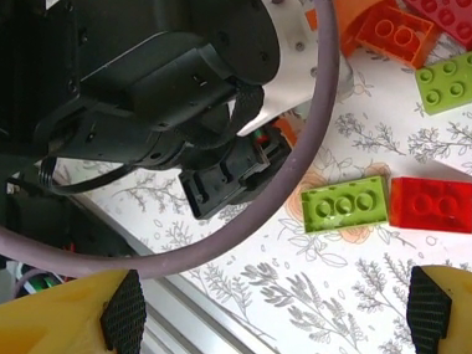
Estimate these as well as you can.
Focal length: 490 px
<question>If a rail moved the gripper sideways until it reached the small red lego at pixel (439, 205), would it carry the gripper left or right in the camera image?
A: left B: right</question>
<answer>B</answer>
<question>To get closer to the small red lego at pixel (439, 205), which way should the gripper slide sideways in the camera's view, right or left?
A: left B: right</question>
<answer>B</answer>
